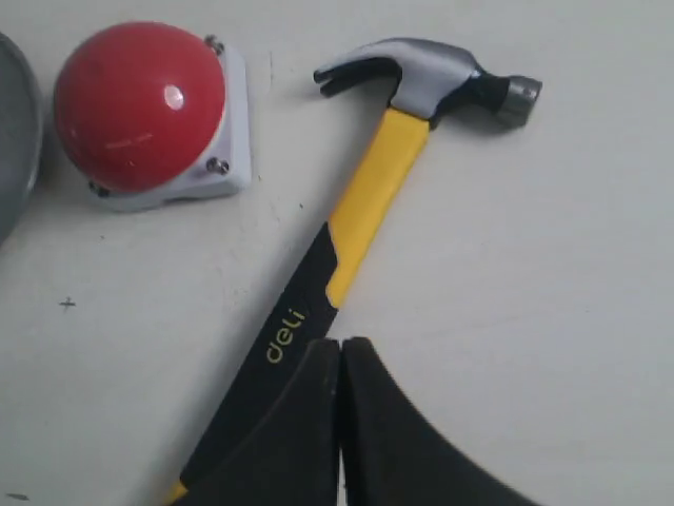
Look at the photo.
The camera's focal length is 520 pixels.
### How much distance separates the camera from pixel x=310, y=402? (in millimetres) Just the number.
87

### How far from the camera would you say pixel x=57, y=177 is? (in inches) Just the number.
12.7

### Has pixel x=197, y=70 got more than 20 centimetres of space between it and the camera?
Yes

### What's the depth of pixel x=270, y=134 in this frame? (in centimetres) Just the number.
29.5

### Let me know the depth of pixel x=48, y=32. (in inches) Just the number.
13.9

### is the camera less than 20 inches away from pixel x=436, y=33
Yes

